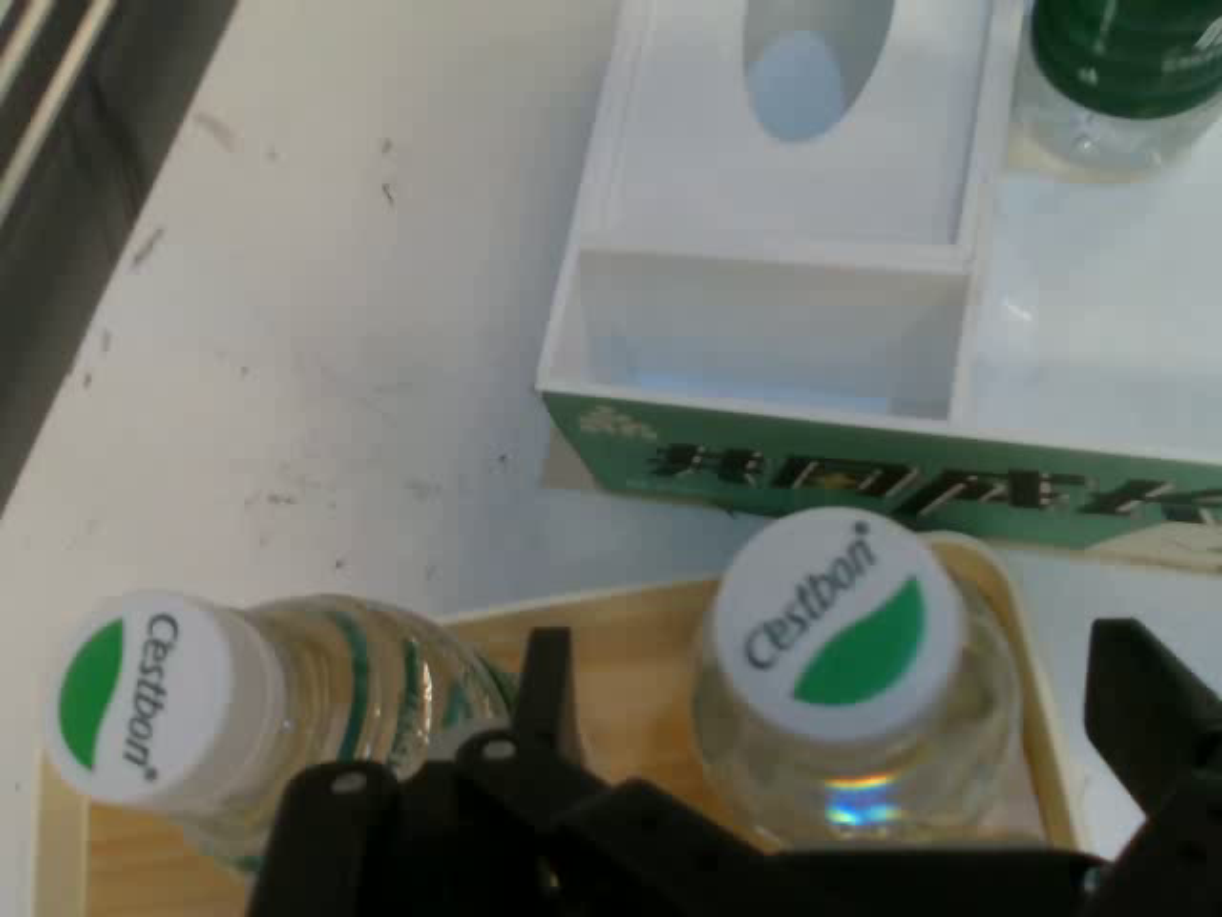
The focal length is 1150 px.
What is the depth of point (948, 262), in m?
0.28
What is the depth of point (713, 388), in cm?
36.0
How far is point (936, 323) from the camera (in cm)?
29.4
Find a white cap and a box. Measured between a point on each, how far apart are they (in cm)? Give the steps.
White cap: pixel (167, 686), depth ~ 17.0 cm
Box: pixel (816, 306), depth ~ 30.9 cm
Gap in the image plane ~ 14.1 cm
Depth gap = 30.9 - 17.0 = 13.9 cm
Total distance = sqrt(gap in the image plane**2 + depth gap**2) = sqrt(14.1**2 + 13.9**2) = 19.8 cm
